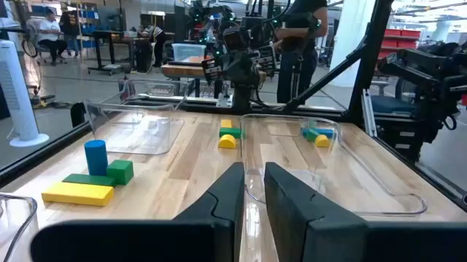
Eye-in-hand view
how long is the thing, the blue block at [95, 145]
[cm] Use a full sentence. Physically, the blue block at [95, 145] is about 5.7 centimetres in length.
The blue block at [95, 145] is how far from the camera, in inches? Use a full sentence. The blue block at [95, 145] lies at roughly 14.5 inches from the camera.
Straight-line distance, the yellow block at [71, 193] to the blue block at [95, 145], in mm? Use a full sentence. The real-world distance between the yellow block at [71, 193] and the blue block at [95, 145] is approximately 76 millimetres.
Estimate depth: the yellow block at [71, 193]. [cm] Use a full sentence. The distance between the lens and the yellow block at [71, 193] is 32.9 centimetres.
